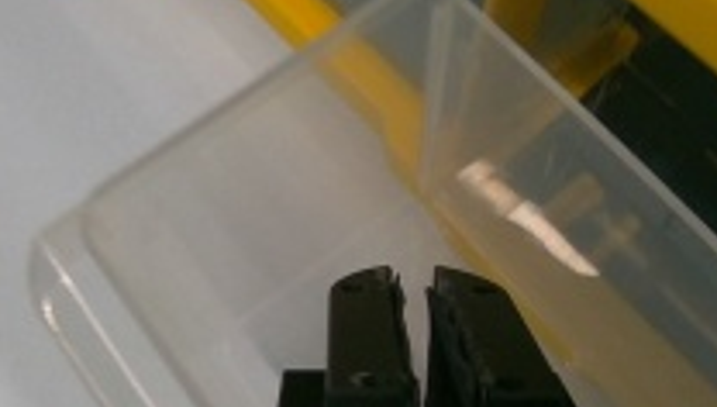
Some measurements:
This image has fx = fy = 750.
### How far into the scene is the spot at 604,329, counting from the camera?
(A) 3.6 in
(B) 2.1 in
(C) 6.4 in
(C)

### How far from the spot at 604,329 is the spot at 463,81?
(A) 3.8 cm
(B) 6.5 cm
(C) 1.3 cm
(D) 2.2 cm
(B)

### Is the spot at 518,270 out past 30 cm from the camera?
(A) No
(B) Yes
(A)

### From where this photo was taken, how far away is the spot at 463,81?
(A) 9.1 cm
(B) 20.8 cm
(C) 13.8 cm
(C)

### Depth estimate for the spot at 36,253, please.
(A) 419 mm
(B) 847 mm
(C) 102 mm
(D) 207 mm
(D)

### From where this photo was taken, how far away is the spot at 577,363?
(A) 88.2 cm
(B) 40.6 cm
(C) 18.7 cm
(C)

